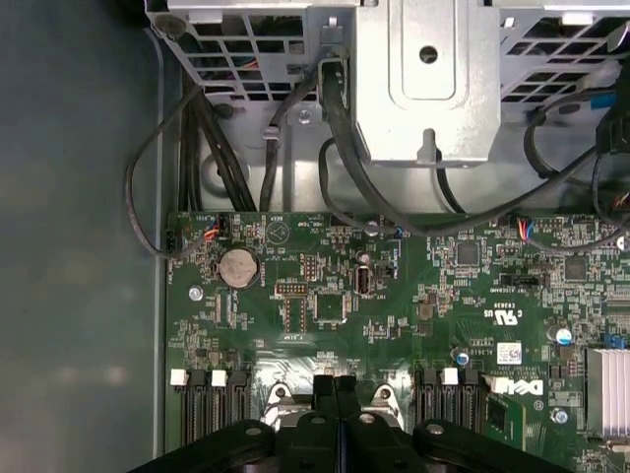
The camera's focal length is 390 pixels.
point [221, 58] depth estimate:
17 centimetres.
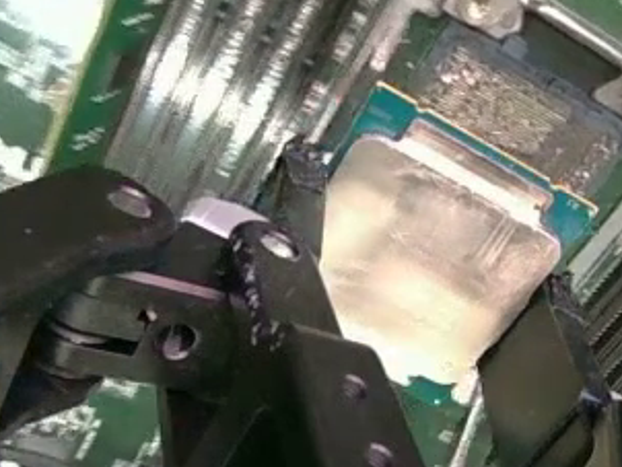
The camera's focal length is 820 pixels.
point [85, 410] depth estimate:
24 centimetres.
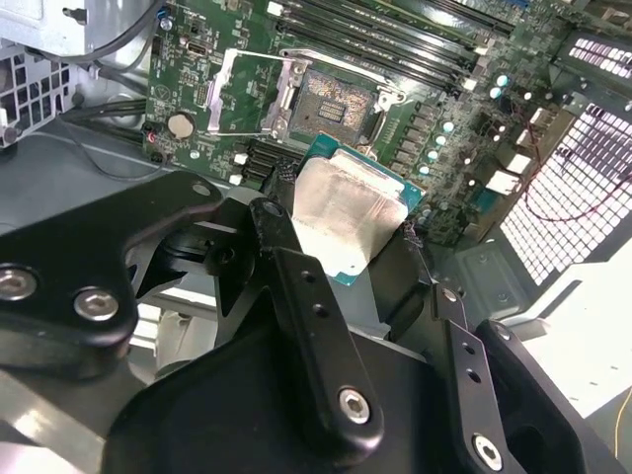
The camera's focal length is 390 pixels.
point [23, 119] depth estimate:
27 centimetres.
